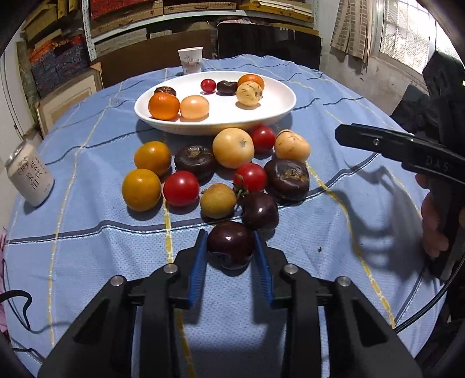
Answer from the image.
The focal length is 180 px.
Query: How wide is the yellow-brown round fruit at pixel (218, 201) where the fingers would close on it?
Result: 2.8 cm
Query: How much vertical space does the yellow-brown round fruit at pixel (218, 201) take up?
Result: 2.0 cm
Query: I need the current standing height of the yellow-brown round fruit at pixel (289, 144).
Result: 3.1 cm
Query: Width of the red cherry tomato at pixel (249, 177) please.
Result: 2.8 cm
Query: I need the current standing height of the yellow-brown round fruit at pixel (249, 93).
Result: 4.2 cm
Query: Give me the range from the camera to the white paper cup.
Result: 38.1 cm
